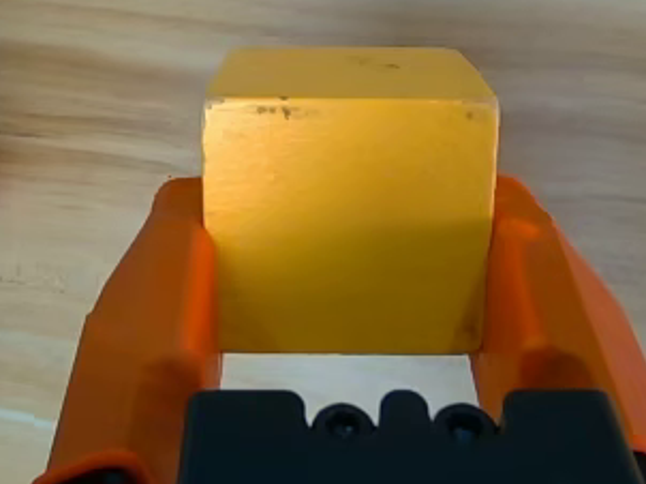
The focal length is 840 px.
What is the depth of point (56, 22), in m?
0.27
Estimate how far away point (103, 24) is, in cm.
26.4
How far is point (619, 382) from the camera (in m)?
0.10
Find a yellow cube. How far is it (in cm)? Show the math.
Pixel: (347, 155)
Edges: (204, 200), (493, 200)
Size in the image = 493 - 204 = 289 px
Physical size: about 4.3 cm
Depth = focal length * physical size / size in the image = 840 * 4.3 / 289 = 12.5 cm
